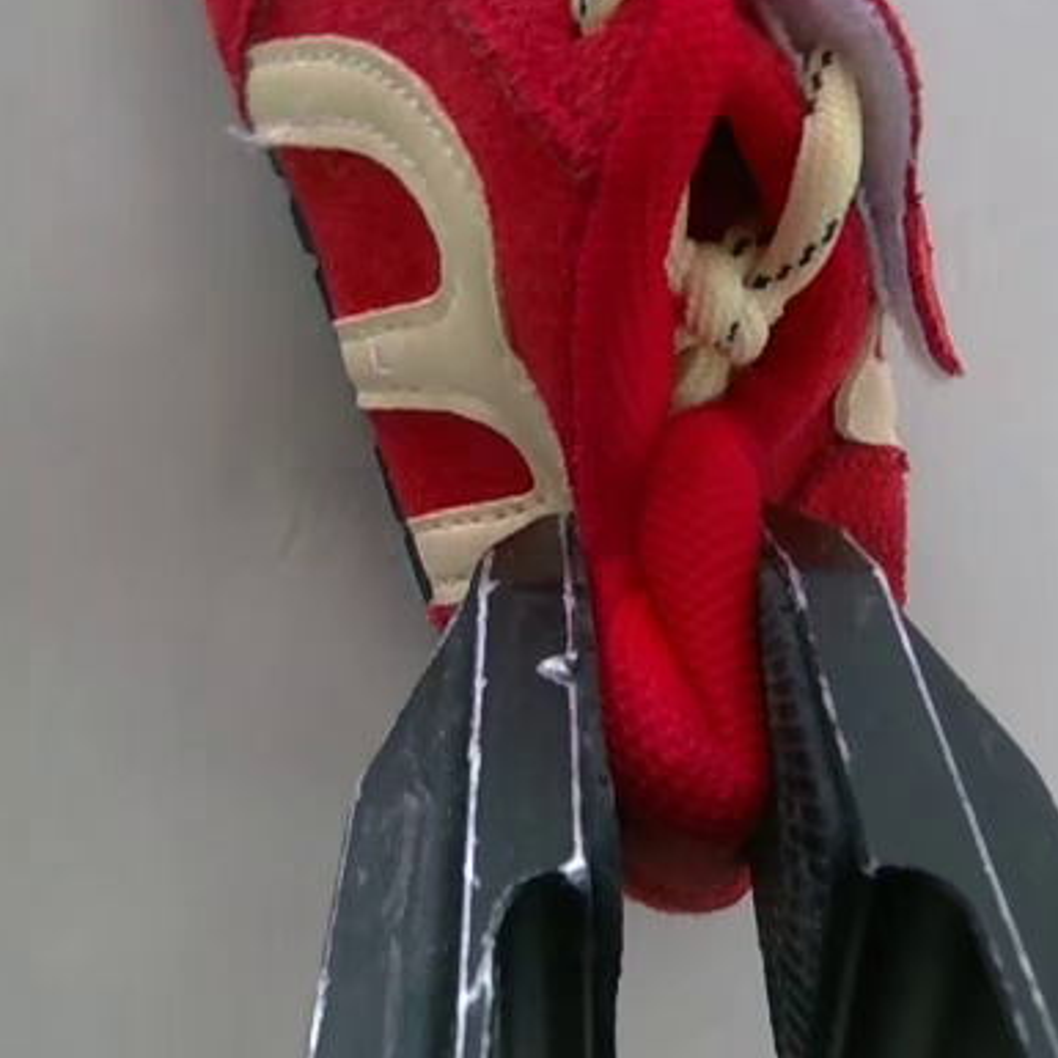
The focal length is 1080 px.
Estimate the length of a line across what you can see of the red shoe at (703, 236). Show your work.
Actual span ≈ 5.7 cm
Edge pixels: (349, 373), (914, 155)
Apparent span = sqrt((914 - 349)^2 + (373 - 155)^2) = 606 px
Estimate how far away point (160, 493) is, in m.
0.119
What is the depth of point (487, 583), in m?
0.079
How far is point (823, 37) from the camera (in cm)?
9.2
